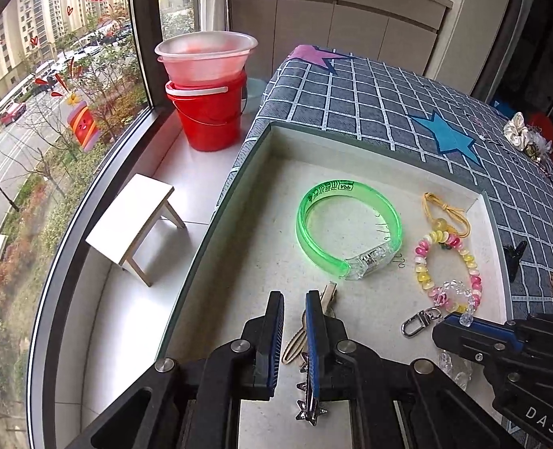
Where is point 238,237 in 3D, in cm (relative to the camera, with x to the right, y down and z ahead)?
(-2.6, 0.9, 16.5)

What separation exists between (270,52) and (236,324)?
4.753 feet

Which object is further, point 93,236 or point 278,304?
point 93,236

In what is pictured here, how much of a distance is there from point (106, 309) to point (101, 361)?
0.175 m

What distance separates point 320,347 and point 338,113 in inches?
10.80

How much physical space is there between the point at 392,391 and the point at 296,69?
42.4cm

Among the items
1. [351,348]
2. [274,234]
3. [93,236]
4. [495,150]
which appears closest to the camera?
[351,348]

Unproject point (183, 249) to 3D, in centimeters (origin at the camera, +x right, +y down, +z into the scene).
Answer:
(-31.2, 7.9, 78.2)

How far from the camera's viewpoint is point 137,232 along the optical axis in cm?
60.0

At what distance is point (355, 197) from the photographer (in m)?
0.188

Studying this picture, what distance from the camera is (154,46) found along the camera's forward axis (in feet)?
2.368

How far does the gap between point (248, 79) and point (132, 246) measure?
1.197 metres

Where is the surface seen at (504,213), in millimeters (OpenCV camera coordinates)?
(272, -17, 202)

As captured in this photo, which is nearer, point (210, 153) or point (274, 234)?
point (274, 234)

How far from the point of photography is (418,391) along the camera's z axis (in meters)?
0.051

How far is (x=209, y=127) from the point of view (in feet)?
3.085

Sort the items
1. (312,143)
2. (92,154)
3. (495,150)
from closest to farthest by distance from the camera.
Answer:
(312,143), (495,150), (92,154)

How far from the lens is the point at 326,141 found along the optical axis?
19.3cm

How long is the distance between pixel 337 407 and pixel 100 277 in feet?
2.785

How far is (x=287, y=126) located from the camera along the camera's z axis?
19.3 centimetres

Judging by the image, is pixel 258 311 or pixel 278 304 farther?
pixel 258 311

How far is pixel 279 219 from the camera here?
0.584ft

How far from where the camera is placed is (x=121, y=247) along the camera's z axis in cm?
57.3
